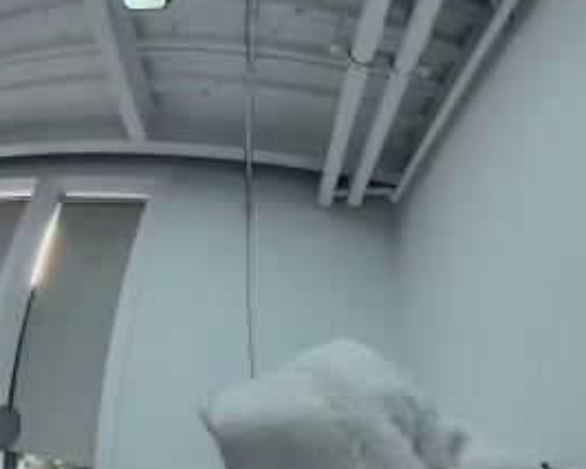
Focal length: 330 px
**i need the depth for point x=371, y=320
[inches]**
The depth is 66.0 inches.

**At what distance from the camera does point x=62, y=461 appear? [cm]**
Looks like 138.2 centimeters.

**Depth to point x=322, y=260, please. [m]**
1.864 meters or so.

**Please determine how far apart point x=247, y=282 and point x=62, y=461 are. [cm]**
Approximately 142.8 centimeters.

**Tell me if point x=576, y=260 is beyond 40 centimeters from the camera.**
yes

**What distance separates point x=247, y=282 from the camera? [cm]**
Roughly 178.5 centimeters.

